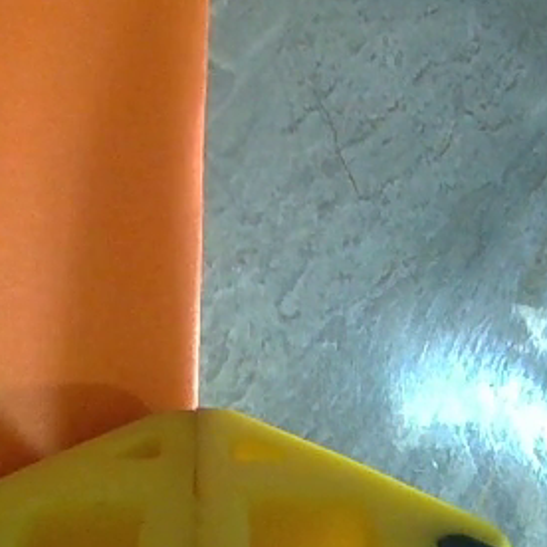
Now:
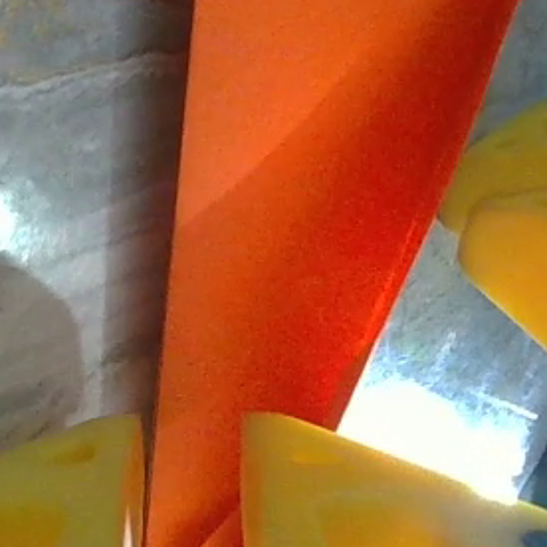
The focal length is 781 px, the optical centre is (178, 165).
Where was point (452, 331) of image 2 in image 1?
[439, 161]
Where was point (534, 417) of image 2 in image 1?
out of view
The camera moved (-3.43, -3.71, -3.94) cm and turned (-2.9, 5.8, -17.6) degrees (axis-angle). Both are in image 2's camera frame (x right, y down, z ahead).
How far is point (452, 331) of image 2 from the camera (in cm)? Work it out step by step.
Same point in image 1: (439, 161)
Lens distortion: small
Without the rotation = (439, 161) rotated by (2.9, -5.8, 17.6) degrees = (350, 188)
Shift in y = 188 − 331 = -143 px
Pixels from centre = 188 − 165 = 23 px
Depth = (focal length × move down − pixels from centre × move ahead) / shift = (781 × (-3.71) − 23 × (-3.94)) / (-143) = (-2897.51 − (-90.62)) / (-143) = -2806.89 / (-143) = 19.6 cm
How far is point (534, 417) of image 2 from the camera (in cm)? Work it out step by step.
Same point in image 1: out of view, so can't triangulate
Depth ≈ 29.5 cm
